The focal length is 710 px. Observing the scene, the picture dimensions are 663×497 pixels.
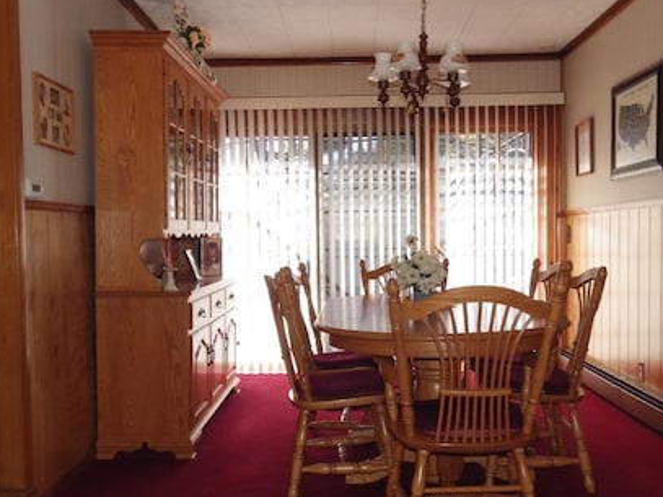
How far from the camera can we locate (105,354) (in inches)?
140

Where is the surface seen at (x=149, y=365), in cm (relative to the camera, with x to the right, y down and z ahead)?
(-91, 58, 356)

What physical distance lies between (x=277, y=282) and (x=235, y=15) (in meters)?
2.66

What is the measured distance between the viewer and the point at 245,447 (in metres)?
3.72

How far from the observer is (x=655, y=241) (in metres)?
4.01

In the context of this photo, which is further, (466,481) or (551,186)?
(551,186)

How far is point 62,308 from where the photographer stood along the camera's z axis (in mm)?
3335

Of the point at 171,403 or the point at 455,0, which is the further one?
the point at 455,0

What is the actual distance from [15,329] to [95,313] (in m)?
0.82

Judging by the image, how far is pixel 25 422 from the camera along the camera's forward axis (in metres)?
2.94

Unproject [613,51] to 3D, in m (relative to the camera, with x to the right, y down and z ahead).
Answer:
(1.88, -1.31, 4.78)

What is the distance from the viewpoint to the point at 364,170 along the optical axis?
5896mm

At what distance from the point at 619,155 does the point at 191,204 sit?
2732mm

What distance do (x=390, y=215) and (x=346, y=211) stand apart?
1.20ft

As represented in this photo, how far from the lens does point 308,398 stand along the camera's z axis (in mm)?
2912

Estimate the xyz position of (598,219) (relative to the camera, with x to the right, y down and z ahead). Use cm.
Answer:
(187, -20, 498)

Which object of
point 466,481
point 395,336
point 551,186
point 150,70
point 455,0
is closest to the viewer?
point 395,336

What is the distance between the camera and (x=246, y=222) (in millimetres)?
5910

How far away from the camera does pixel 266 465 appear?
3.43 metres

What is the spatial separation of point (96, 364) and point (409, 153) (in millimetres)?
3204

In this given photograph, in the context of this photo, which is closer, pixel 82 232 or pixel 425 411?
pixel 425 411

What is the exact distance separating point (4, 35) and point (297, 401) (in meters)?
1.89

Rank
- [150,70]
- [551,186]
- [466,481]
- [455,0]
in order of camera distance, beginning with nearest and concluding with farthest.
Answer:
[466,481]
[150,70]
[455,0]
[551,186]
